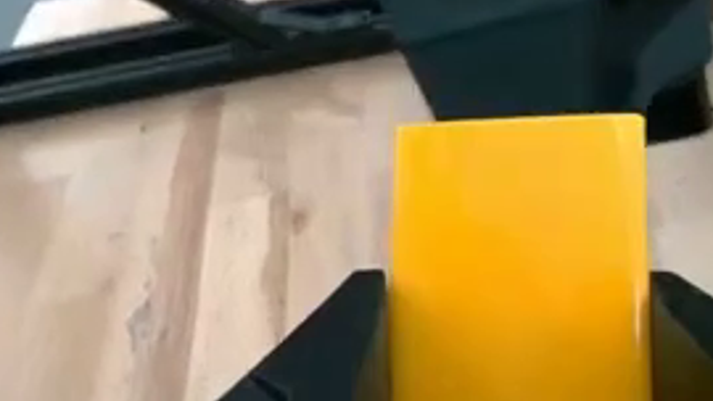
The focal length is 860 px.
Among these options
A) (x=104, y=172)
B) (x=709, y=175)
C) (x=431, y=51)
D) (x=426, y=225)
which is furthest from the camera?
(x=104, y=172)

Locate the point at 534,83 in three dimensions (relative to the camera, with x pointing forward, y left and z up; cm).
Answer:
(12.8, -2.8, 1.8)

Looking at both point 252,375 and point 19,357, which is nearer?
point 252,375

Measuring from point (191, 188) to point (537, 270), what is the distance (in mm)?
439

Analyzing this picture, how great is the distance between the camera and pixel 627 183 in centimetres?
9.7

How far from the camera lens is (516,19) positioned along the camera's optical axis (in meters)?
0.127

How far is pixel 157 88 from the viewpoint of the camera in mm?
601

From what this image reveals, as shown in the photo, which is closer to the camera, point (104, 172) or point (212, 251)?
point (212, 251)

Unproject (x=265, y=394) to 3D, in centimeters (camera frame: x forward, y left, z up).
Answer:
(7.3, 0.7, -1.6)

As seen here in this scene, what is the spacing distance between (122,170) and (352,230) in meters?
0.170

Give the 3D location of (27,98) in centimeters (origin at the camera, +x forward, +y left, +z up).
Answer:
(60.5, 22.4, 7.1)

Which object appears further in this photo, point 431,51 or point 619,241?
point 431,51

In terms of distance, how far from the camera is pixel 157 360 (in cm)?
42.4

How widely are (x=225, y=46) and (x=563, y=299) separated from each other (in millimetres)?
527

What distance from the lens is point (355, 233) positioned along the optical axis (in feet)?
1.511

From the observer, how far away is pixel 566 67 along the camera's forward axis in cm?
12.6

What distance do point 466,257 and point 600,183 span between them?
0.018 m

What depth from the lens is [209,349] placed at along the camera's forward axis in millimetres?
423

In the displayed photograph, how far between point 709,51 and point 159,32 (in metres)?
0.499

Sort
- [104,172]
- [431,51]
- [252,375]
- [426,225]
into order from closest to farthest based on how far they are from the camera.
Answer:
1. [252,375]
2. [426,225]
3. [431,51]
4. [104,172]

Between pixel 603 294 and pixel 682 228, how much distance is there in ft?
1.138

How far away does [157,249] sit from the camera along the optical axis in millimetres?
485

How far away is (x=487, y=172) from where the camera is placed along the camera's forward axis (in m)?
0.101
